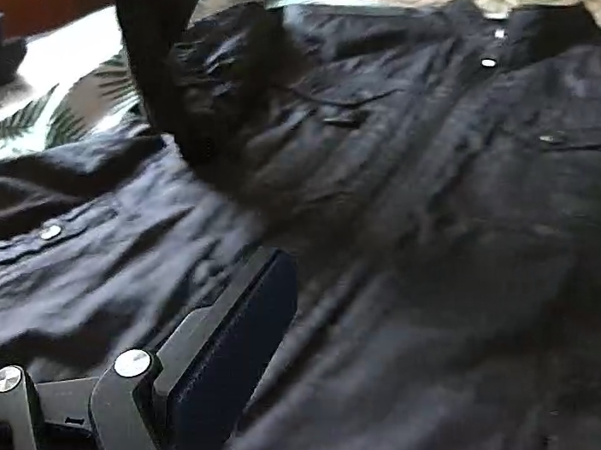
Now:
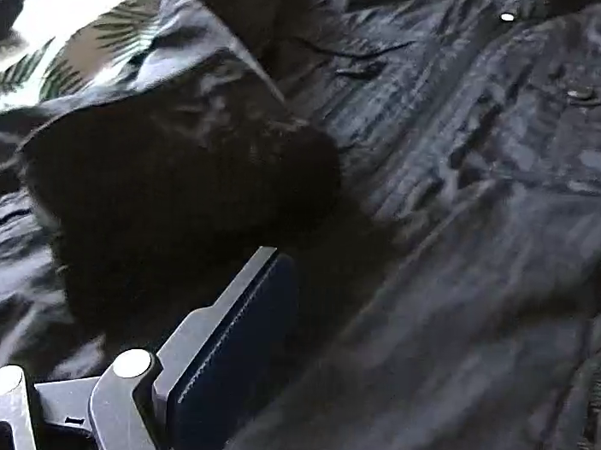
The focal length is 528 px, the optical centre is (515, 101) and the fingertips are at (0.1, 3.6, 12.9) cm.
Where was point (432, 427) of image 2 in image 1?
[398, 448]
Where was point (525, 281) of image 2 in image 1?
[491, 320]
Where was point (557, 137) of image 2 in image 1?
[529, 182]
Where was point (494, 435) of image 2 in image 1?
out of view
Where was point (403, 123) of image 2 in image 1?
[384, 170]
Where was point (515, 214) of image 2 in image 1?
[485, 257]
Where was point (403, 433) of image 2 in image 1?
out of view
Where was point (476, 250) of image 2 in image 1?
[447, 292]
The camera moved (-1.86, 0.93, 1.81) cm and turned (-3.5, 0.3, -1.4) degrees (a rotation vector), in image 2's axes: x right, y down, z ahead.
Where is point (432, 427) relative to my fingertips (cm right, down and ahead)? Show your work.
Same point in image 1: (398, 448)
Lens distortion: too large to triangulate
Depth by eye ≈ 13.9 cm
Right of the camera ≈ -2.6 cm
Down from the camera ≈ 10.1 cm
From the fingertips = (right, down, depth) − fingertips = (-2.6, 10.1, 13.9) − (0.1, 3.6, 12.9) = (-2.7, 6.5, 1.0) cm
Between the fingers? no
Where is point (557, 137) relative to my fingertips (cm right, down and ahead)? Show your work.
Same point in image 1: (529, 182)
Lens distortion: small
Corrected for the turn = (529, 182) rotated by (3.5, -0.3, 1.4) degrees = (525, 150)
Shift in x = 525 − 557 = -32 px
Pixels from centre = 525 − 515 = 10 px
Depth = (focal length × move right − pixels from centre × move ahead) / shift = (528 × (-1.86) − 10 × 1.81) / (-32) = (-982.08 − 18.1) / (-32) = -1000.18 / (-32) = 31.3 cm
Right of the camera = (x − centre x) × depth / focal length = (557 − 515) × 31.3 / 528 = 2.5 cm
Down from the camera = (y − centre y) × depth / focal length = (137 − 101) × 31.3 / 528 = 2.1 cm
From the fingertips = (right, down, depth) − fingertips = (2.5, 2.1, 31.3) − (0.1, 3.6, 12.9) = (2.4, -1.5, 18.4) cm
Between the fingers? no
